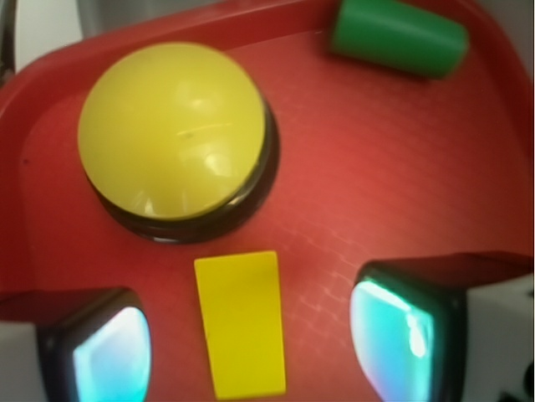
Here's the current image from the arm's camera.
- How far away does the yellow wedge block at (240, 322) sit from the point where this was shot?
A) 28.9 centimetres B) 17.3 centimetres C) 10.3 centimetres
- C)
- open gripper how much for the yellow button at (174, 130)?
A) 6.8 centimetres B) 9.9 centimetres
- A)
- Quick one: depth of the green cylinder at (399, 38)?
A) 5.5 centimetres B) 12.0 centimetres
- B)
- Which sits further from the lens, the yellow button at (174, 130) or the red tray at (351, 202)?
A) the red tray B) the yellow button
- A)
